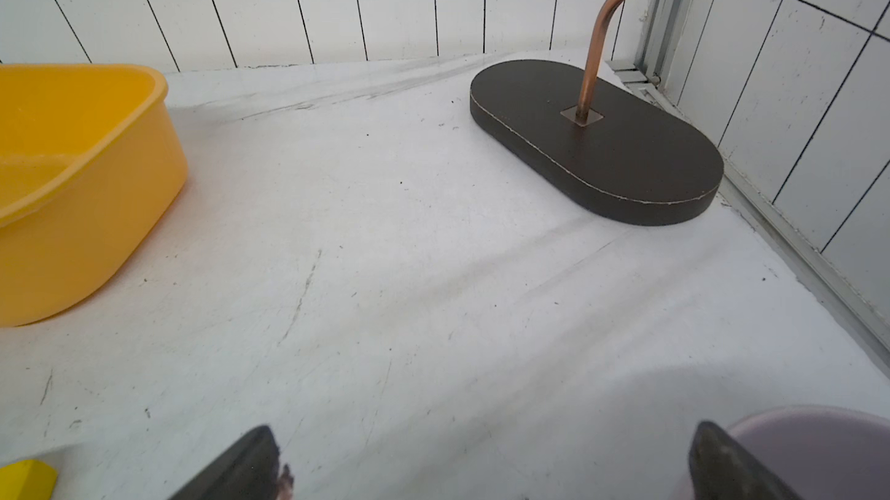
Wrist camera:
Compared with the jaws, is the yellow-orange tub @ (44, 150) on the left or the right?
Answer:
left
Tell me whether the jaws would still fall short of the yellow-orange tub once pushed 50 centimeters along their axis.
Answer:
no
